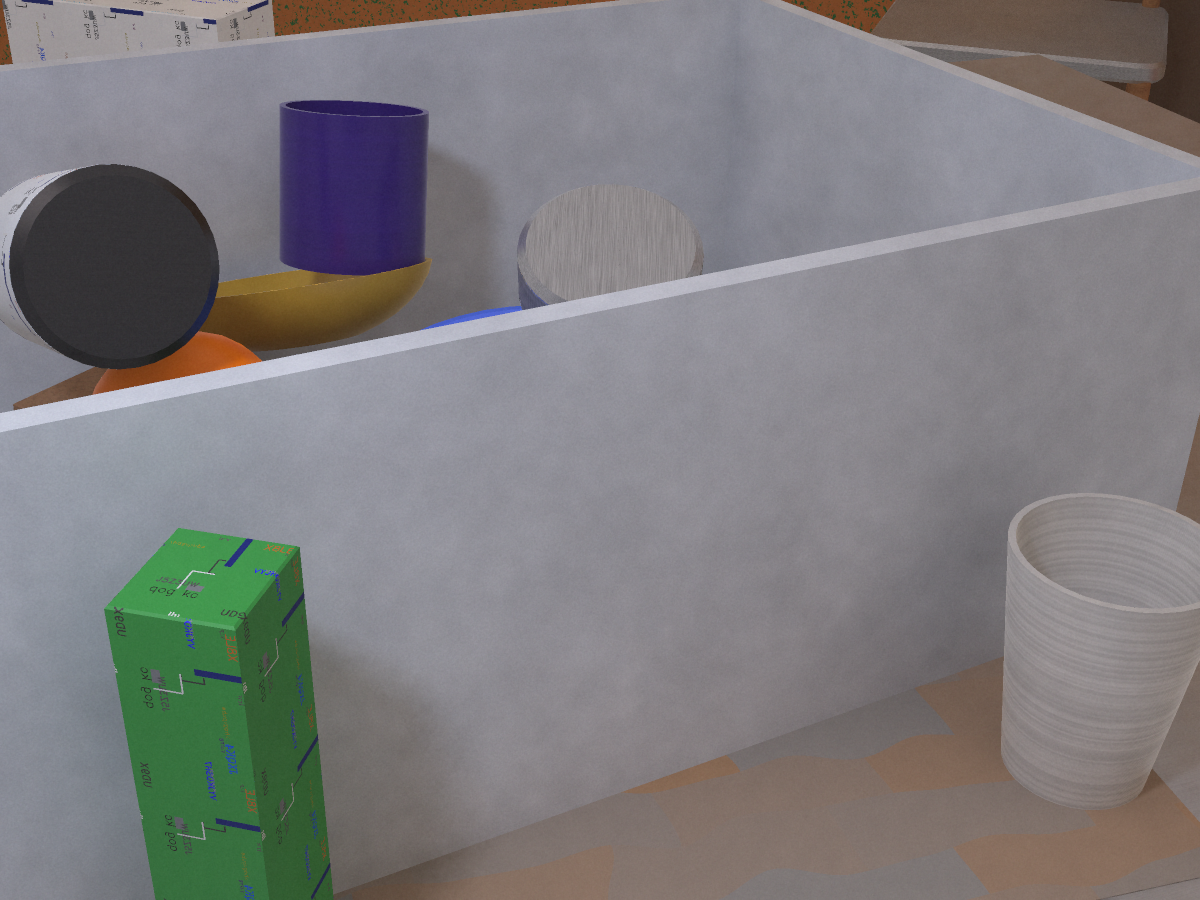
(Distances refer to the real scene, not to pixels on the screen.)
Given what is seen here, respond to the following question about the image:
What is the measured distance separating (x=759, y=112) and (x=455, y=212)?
20.2 centimetres

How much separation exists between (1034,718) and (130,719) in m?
0.357

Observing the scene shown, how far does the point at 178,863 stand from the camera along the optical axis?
0.455 m

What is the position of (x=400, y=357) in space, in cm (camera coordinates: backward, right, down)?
(-47.8, -6.4, -2.9)

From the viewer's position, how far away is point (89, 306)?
537 millimetres

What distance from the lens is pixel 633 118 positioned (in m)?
0.934

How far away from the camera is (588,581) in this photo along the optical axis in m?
0.559

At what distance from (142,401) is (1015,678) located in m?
0.362

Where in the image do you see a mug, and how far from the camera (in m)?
[352, 186], 0.733 m

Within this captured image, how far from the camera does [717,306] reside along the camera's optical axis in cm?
53.0

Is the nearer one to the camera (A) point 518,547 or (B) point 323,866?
(B) point 323,866

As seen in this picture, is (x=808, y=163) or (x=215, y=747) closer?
(x=215, y=747)

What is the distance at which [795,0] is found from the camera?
287.3cm

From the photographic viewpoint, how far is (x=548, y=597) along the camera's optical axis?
1.815ft

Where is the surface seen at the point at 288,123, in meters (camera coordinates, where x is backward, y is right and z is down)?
(-0.736, -0.153, -0.160)

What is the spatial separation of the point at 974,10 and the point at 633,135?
1.713 metres

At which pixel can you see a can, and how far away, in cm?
[105,265], 53.8 cm

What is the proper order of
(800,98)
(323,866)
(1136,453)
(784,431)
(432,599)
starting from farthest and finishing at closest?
(800,98) > (1136,453) > (784,431) > (432,599) > (323,866)

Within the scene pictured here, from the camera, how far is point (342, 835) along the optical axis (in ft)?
1.829
